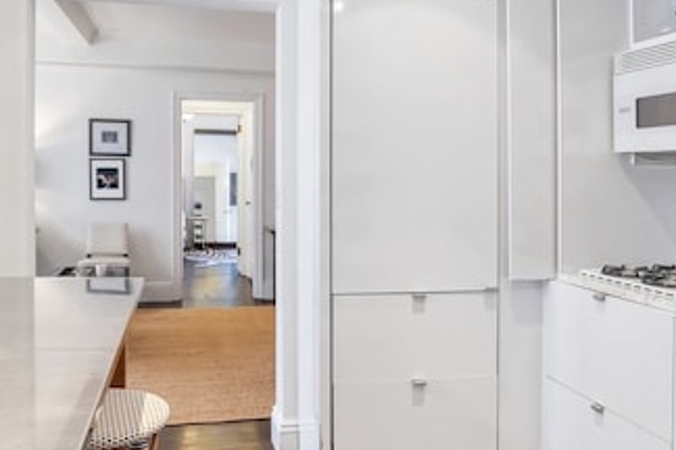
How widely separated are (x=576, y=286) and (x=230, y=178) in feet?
36.5

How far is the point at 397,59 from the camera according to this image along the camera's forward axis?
255cm

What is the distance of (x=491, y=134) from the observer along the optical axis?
264 cm

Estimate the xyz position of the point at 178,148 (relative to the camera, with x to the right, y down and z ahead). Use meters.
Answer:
(-1.65, -0.80, 6.84)

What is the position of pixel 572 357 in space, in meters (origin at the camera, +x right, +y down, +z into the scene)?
(0.92, 0.51, 2.56)

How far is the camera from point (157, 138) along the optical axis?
6819 mm

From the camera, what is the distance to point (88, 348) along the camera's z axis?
134 centimetres

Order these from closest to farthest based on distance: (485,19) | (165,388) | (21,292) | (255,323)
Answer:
(21,292) → (485,19) → (165,388) → (255,323)

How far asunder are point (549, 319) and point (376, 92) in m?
1.17

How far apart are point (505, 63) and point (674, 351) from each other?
1270 mm

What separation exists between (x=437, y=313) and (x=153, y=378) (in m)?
2.33

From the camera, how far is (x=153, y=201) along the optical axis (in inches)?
270

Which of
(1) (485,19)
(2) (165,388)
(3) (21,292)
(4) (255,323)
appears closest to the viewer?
(3) (21,292)

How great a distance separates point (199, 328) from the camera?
5.68m

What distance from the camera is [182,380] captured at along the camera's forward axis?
4227 millimetres

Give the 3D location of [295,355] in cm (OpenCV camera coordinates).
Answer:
(-20, 61, 313)

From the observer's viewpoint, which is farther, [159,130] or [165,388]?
[159,130]

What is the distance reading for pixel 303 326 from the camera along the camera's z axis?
2.97 meters

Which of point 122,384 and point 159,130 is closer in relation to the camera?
point 122,384

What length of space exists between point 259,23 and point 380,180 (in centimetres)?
362

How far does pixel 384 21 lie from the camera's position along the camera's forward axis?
2.53 m

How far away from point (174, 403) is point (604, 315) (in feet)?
8.16

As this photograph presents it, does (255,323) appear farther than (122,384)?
Yes
